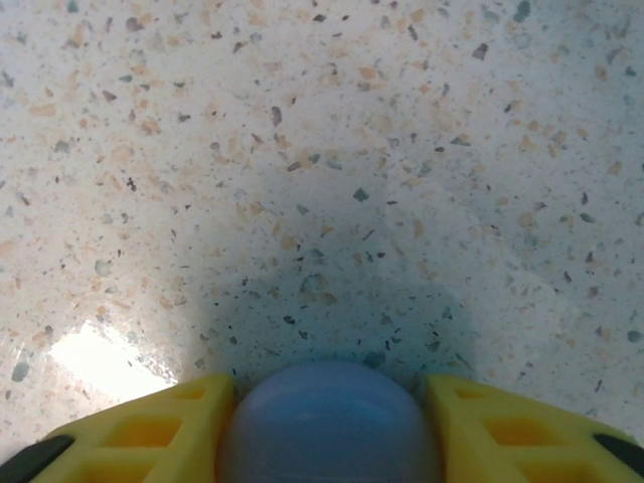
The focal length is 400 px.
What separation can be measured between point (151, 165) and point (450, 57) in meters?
0.07

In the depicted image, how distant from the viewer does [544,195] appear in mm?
89

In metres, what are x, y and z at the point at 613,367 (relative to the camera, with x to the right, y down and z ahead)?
(0.071, 0.030, 0.095)

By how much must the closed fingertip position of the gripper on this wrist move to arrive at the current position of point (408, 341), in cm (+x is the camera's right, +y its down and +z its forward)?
(1.9, -1.2, 0.1)

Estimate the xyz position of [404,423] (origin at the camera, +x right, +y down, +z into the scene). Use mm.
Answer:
(16, 35, 77)

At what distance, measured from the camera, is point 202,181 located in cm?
8.8

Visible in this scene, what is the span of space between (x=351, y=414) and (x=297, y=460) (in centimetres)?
1.3

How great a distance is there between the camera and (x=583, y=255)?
0.09 metres

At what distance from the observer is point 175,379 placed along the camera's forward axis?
3.73 inches

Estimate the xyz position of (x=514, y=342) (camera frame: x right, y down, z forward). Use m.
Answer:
(0.046, 0.023, 0.094)

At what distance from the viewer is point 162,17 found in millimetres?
84

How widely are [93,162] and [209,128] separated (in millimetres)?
28

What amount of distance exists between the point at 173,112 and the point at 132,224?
0.03 metres

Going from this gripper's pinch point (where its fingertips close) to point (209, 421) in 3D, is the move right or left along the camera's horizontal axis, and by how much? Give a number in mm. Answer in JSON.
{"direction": "left", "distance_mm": 22}

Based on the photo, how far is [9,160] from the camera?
8.8cm

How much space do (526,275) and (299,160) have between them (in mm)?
59

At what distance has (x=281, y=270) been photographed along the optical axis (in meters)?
0.09

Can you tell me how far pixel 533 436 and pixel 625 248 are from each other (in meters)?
0.05

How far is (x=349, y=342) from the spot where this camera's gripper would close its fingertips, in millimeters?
13

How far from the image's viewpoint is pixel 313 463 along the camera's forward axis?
73 millimetres

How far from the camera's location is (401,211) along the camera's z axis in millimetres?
90
